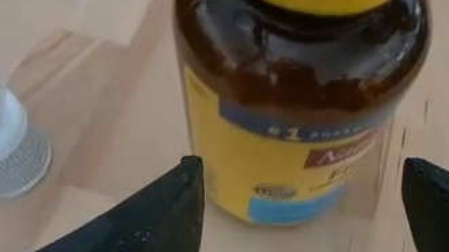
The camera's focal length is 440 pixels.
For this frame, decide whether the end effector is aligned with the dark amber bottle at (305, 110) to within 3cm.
yep
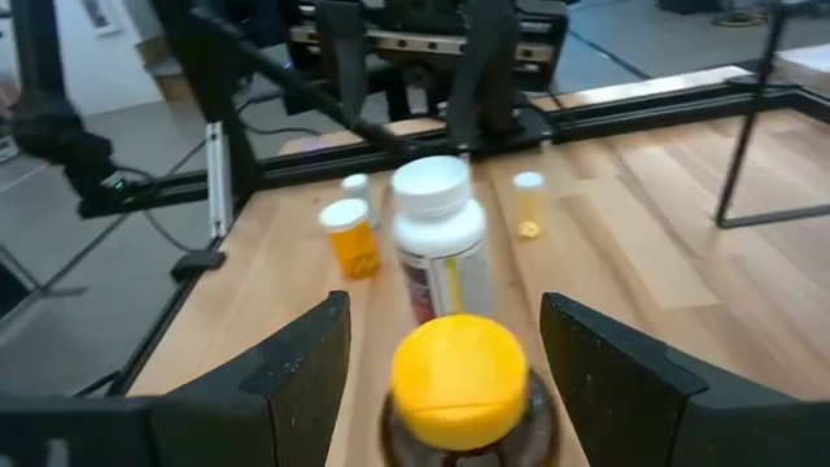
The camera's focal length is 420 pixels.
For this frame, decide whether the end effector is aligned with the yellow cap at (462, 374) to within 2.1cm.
nope
